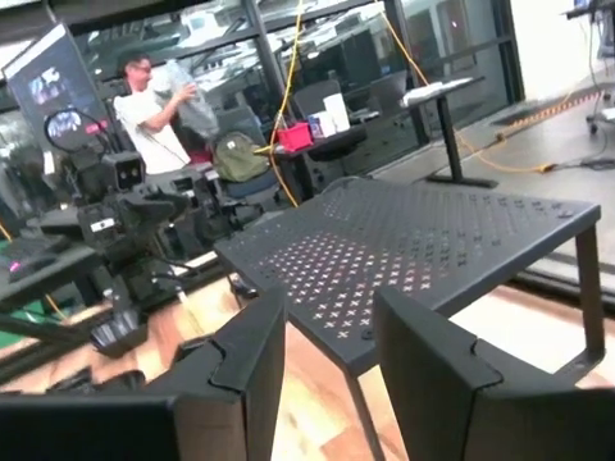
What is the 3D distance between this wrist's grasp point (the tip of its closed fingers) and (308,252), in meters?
0.274

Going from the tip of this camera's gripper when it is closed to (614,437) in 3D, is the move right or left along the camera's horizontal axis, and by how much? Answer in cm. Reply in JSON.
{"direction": "right", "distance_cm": 2.0}

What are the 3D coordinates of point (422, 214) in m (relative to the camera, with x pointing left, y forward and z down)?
(-0.105, 0.387, -0.015)

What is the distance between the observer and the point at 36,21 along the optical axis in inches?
110.15

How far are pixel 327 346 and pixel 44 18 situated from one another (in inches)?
138.97

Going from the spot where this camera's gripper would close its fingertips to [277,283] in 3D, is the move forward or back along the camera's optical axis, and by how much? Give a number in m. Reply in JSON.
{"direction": "forward", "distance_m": 0.231}

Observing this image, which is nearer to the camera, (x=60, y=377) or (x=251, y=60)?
(x=60, y=377)

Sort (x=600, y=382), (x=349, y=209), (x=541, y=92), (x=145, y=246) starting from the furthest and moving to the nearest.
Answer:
(x=541, y=92) > (x=145, y=246) > (x=349, y=209) > (x=600, y=382)

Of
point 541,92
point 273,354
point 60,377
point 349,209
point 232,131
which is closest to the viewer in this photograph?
point 273,354

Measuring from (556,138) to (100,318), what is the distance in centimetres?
383.7

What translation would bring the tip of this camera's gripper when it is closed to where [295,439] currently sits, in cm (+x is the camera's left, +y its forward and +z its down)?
(1.8, 25.2, 16.5)

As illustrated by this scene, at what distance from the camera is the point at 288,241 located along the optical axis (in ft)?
1.402

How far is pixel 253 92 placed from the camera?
370.2 centimetres

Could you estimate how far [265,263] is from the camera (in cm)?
39.0

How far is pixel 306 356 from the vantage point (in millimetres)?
468

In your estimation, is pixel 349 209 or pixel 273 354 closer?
pixel 273 354

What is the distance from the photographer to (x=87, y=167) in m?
0.594

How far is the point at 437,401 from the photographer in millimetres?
70

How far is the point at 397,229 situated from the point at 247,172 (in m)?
2.903

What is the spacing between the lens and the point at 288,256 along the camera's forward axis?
1.275 ft

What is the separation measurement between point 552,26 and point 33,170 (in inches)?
196.75

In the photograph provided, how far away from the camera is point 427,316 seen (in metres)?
0.085

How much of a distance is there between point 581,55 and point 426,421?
5169 millimetres

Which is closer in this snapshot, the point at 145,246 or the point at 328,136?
the point at 145,246

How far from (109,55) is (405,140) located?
293.1 centimetres

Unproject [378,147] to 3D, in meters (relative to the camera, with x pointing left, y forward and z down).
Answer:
(-0.728, 4.300, -0.852)

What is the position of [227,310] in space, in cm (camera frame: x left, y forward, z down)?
(12.4, 63.9, 12.4)
